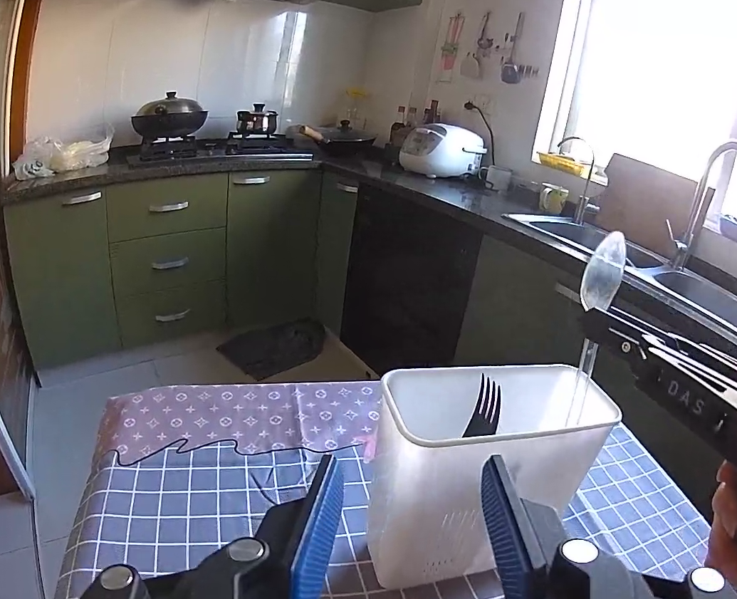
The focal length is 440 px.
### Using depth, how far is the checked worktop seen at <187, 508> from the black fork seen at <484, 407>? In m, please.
~0.26 meters

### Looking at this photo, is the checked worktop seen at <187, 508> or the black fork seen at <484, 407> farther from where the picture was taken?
the checked worktop

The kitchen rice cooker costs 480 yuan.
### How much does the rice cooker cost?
The rice cooker costs 480 yuan.

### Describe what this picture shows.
A gripper faces a white bin holding a fork on a cloth-covered table, with a second gripper holding a clear spoon at the right and a kitchen with green cabinets behind.

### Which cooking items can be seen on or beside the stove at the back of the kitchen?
Lidded wok, small pot, lidded pan

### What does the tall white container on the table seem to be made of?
It seems to be made of plastic.

